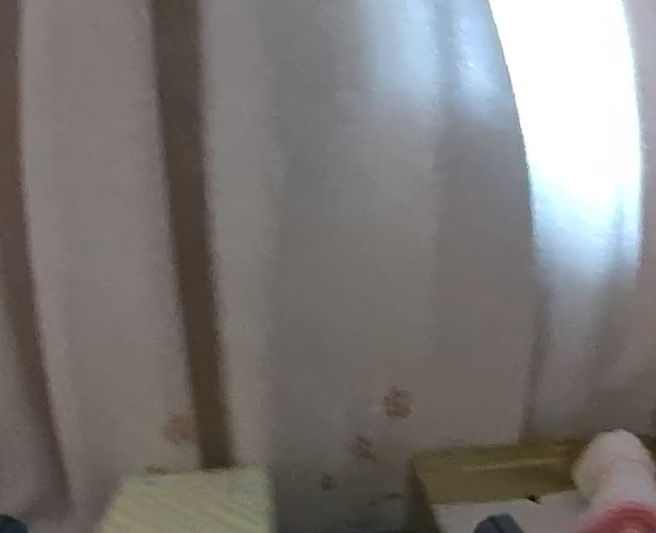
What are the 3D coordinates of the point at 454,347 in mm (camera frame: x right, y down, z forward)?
(77, 47, 316)

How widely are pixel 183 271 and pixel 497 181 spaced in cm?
18.9

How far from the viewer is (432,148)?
29.5 centimetres

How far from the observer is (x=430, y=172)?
0.297m

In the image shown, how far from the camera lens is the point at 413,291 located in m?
0.307

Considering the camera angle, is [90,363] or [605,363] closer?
[90,363]

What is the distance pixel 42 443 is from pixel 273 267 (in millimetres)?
187

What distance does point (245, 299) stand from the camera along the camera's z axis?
29.9 centimetres

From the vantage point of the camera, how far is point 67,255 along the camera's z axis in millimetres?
272

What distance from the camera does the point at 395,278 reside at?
30.6cm

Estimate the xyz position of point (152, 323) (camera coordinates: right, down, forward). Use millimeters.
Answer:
(-98, 31, 285)

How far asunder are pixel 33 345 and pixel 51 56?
175 millimetres

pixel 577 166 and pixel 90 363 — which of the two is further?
pixel 577 166

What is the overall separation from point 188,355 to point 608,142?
308 millimetres

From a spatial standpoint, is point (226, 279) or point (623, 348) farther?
point (623, 348)

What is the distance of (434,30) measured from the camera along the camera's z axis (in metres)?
0.284

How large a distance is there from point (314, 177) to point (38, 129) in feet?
0.516

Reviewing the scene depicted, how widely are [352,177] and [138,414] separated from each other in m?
0.185

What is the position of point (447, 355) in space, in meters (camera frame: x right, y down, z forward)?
(0.073, 0.052, 0.316)

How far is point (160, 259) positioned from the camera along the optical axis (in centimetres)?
28.2

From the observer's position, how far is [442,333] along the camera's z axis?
0.314 metres
